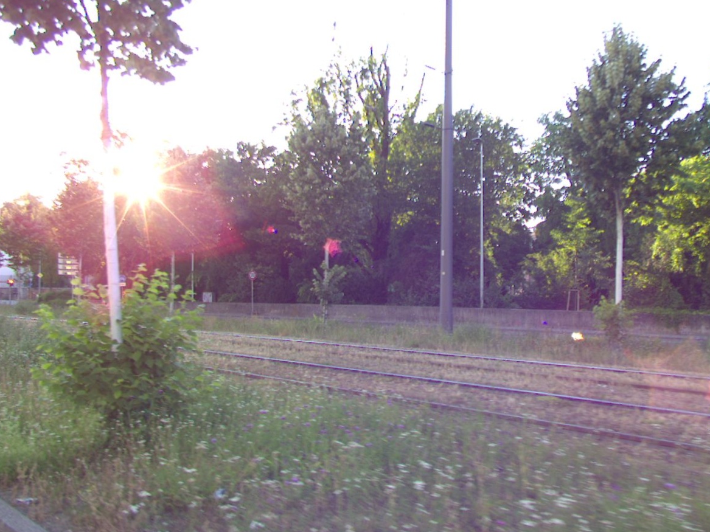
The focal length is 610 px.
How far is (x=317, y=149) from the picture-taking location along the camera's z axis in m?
19.8

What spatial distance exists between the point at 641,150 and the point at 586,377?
5629mm

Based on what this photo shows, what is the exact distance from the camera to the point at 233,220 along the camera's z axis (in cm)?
4667

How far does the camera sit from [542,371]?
31.6 feet

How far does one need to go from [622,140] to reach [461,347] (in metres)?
5.64

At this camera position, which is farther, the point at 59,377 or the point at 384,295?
the point at 384,295

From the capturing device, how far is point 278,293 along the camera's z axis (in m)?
41.0

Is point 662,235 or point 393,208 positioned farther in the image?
point 393,208

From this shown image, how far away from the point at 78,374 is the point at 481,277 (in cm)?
2541

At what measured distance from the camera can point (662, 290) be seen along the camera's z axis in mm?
24442

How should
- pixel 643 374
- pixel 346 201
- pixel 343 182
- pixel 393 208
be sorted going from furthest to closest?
pixel 393 208, pixel 346 201, pixel 343 182, pixel 643 374

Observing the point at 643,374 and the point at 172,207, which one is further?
the point at 172,207

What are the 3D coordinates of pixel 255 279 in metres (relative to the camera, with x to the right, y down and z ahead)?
(-6.52, 0.90, 40.88)

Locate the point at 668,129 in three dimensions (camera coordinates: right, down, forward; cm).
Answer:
(661, -279, 1230)

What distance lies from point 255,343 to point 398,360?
5.18 meters

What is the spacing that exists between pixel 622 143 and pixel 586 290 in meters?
18.8

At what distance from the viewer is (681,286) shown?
25.5 m

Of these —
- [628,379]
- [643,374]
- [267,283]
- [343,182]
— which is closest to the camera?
[628,379]

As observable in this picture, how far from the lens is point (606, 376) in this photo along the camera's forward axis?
884cm

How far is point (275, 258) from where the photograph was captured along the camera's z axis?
42988 mm

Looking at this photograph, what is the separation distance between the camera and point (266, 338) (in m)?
17.1

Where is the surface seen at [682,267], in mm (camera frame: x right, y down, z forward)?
(12982, 57, 23102)

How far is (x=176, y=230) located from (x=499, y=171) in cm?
1572
